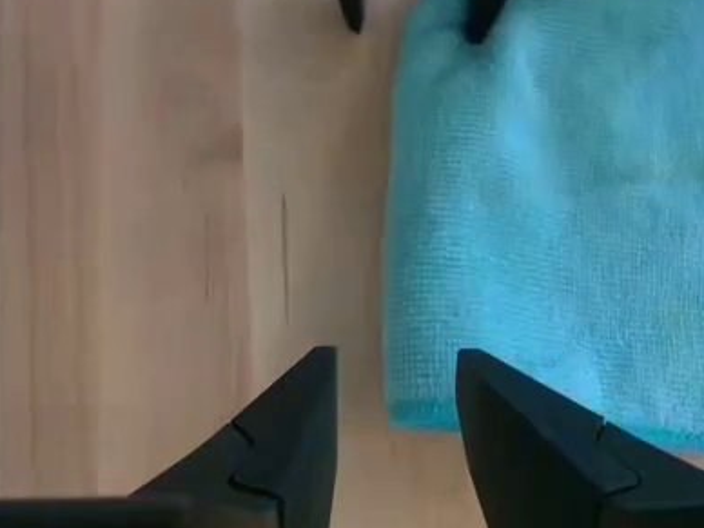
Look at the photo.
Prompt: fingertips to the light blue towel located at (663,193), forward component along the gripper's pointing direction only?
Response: 3.0 inches

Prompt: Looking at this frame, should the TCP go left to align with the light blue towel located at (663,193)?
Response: No

